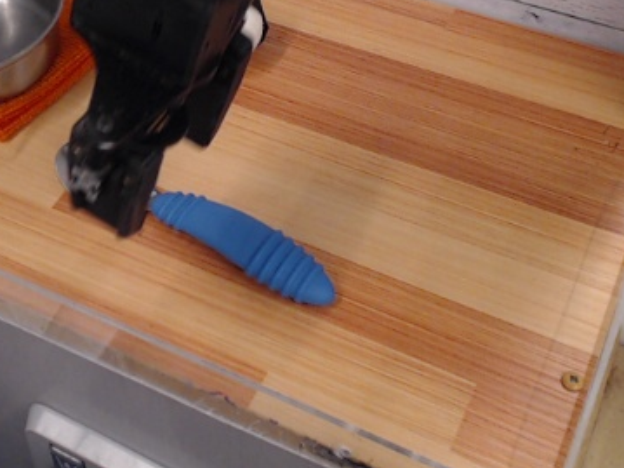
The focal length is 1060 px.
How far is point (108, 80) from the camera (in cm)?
33.1
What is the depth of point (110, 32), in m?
0.34
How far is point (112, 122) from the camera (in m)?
0.32
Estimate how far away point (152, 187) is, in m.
0.35
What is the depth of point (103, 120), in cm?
32.0
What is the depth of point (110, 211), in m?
0.37
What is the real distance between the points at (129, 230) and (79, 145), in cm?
4.1
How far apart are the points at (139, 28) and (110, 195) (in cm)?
6.3
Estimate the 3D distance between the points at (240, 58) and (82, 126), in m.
0.07
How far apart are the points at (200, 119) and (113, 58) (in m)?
0.07
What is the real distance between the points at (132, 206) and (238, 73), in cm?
7.2
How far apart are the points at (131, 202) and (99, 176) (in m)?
0.02
